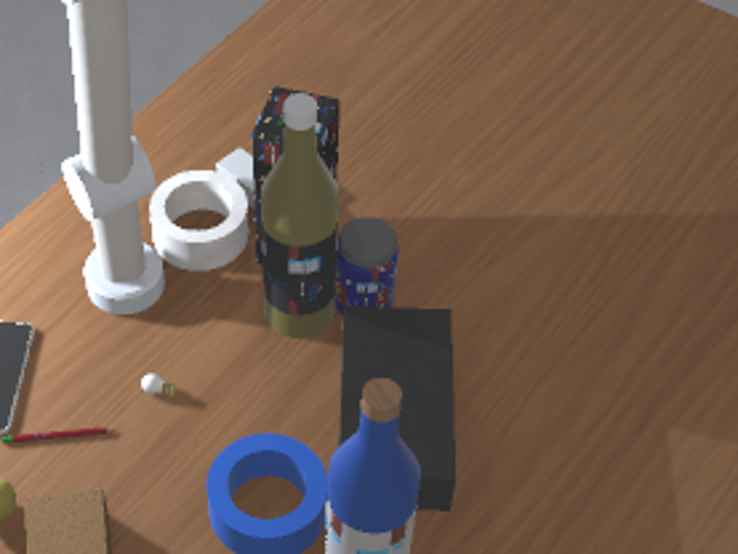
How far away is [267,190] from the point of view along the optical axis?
128.8 cm

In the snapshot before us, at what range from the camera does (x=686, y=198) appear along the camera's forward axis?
1575mm

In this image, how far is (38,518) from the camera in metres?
1.21

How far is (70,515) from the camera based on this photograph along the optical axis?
1.22 meters

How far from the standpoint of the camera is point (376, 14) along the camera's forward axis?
1763mm

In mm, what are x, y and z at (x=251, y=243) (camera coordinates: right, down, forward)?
(-132, -38, 1507)

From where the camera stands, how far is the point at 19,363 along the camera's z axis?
4.516 feet

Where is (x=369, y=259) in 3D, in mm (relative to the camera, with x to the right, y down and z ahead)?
(-1, -17, 1359)

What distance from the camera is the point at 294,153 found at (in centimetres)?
124.4

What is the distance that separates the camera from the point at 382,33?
1.74 meters

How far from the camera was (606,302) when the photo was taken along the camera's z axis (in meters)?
1.47

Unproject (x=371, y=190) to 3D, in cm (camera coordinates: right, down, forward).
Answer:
(0.2, -10.0, 156.6)
